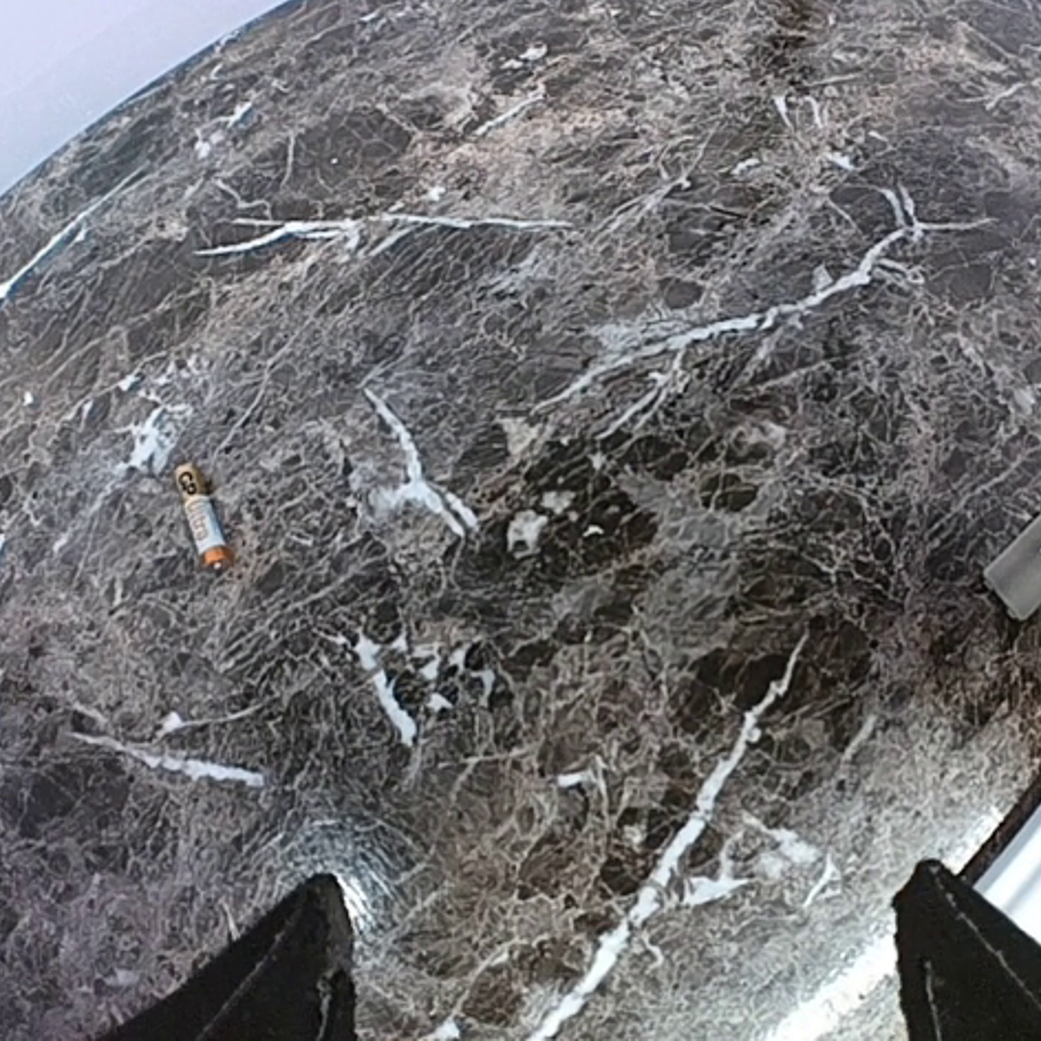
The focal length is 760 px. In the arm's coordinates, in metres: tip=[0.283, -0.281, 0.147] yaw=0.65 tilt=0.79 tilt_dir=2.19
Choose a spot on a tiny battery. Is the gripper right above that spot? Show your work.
Tiny battery: at (195, 488)
Where the gripper would land: (611, 847)
Error right in the picture ≈ -0.153 m
Error up in the picture ≈ 0.119 m
Picture right, in the arm's axes = (cos(yaw), sin(yaw)) = (cos(0.65), sin(0.65)) = (0.796, 0.605)
Picture up, in the arm's axes = (-sin(yaw), cos(yaw)) = (-0.605, 0.796)
Move = error right × picture right + error up × picture up = -0.153 × (0.796, 0.605) + 0.119 × (-0.605, 0.796) = (-0.194, 0.002) m
New position = tip + move = (0.283, -0.281) + (-0.194, 0.002) = (0.089, -0.279) m
Length of the move = √((-0.194)² + 0.002²) = 0.194 m
Lined up (within 0.02 m)? 0.194 ≥ 0.02, so no
